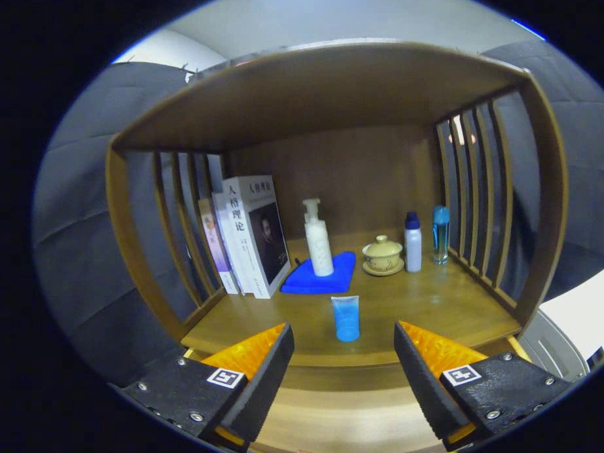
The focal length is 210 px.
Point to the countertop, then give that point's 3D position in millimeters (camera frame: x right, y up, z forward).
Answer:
(440, 306), at (207, -142, 257)

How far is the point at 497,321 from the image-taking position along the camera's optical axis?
170 mm

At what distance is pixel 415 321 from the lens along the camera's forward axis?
0.800ft

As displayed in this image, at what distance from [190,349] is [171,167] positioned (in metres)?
0.36

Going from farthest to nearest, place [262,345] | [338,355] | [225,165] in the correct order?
[225,165], [338,355], [262,345]

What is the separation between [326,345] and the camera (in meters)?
0.24

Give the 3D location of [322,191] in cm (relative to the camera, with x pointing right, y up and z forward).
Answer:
(4.6, 9.5, 49.8)

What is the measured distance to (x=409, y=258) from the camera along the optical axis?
37.9cm

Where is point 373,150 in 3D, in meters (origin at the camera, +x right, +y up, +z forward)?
(0.158, 0.205, 0.446)

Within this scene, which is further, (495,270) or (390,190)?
(390,190)

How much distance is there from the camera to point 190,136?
304 mm

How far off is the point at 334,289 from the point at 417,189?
0.33m

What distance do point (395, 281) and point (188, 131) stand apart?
48.0 cm

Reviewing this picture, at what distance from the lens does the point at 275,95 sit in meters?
0.22

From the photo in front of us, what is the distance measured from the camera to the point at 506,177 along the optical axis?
17.9cm

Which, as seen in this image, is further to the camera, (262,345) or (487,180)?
(487,180)

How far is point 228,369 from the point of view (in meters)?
0.08

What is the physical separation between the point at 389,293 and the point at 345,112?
374 mm
